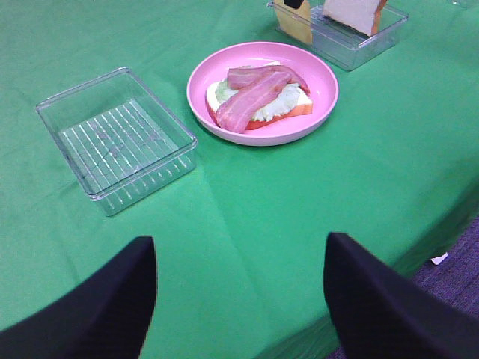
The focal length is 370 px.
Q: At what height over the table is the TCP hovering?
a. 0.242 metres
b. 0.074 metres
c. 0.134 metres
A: a
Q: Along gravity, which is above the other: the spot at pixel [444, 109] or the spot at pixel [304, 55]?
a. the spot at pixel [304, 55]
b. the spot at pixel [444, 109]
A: a
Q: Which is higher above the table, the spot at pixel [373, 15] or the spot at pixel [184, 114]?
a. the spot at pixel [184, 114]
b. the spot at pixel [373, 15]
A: b
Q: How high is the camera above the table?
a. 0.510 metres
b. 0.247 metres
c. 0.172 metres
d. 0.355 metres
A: d
